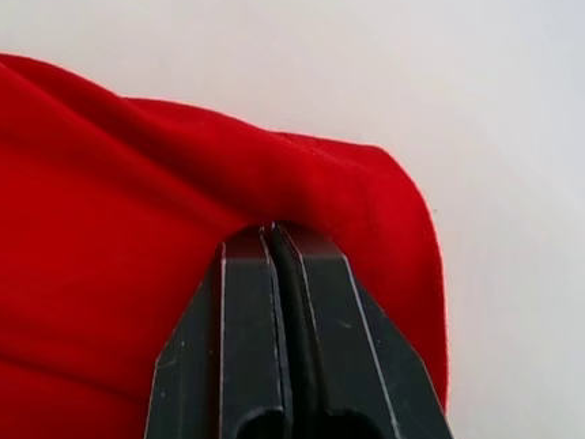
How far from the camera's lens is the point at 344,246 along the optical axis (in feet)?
0.316

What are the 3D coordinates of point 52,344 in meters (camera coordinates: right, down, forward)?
(-0.039, 0.020, 0.083)

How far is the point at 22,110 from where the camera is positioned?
0.318ft

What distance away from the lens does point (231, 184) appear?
97 millimetres

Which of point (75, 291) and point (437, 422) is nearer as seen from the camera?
point (437, 422)

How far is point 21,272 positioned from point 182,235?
0.094 feet

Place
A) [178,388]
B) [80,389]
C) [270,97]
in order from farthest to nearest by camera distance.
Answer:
[270,97] > [80,389] > [178,388]

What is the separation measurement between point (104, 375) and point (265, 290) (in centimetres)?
3.3

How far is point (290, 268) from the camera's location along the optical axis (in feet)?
0.240

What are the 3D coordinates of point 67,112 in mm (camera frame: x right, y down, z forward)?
(-43, -21, 98)

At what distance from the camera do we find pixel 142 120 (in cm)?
9.8

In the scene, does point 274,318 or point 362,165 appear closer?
point 274,318

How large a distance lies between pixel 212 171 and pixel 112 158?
0.063 feet

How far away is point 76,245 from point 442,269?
6.7 centimetres

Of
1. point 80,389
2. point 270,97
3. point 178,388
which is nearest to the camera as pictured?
point 178,388

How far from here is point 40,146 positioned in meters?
0.096

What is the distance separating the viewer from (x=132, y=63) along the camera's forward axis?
4.35 inches

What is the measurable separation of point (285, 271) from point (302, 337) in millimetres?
13

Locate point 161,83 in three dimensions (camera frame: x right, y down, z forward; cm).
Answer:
(-2.7, -2.8, 10.9)

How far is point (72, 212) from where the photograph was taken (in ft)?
0.311

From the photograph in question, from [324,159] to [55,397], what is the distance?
0.062 m

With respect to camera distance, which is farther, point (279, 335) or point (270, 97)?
point (270, 97)

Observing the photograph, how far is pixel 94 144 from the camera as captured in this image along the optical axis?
0.097 m
